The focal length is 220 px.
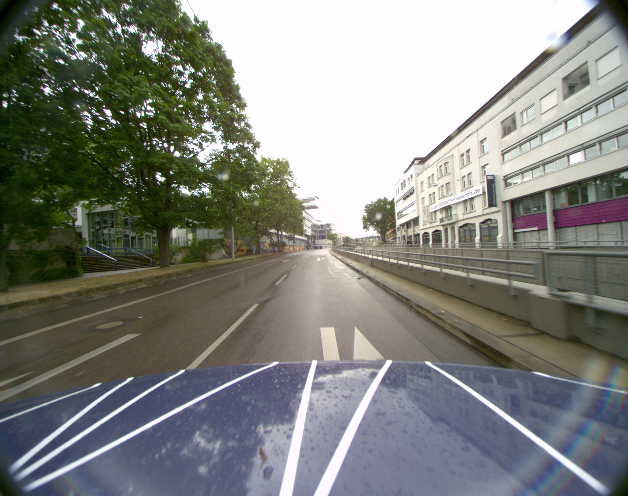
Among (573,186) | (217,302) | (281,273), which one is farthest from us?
(573,186)

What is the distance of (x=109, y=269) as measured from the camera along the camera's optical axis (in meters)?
20.0

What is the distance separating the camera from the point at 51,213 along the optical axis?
29.0ft

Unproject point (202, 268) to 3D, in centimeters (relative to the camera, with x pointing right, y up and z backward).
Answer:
(-805, -127, -1576)

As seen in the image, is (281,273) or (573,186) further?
(573,186)

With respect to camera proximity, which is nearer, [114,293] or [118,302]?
[118,302]

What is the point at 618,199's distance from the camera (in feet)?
55.5

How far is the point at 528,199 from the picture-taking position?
25.9 m

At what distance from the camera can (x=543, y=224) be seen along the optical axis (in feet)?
74.4

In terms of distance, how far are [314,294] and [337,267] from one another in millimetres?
7999

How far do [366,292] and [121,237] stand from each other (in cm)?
4316

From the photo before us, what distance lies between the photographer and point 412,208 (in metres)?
49.8

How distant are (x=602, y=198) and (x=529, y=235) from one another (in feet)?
21.7

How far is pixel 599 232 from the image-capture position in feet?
60.3

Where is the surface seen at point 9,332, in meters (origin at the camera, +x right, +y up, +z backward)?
(-6.91, -1.84, -4.98)

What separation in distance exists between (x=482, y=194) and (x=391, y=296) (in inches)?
1247

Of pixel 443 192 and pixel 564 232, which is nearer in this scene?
pixel 564 232

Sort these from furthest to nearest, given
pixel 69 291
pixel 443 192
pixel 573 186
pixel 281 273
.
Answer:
pixel 443 192
pixel 573 186
pixel 281 273
pixel 69 291

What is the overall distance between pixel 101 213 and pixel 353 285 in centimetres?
4575

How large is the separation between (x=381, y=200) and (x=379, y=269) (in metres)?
72.8

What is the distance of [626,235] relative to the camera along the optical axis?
1676 centimetres

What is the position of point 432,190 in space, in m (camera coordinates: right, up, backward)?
(22.23, 11.37, -41.92)

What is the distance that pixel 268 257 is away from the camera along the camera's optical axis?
30.0 meters
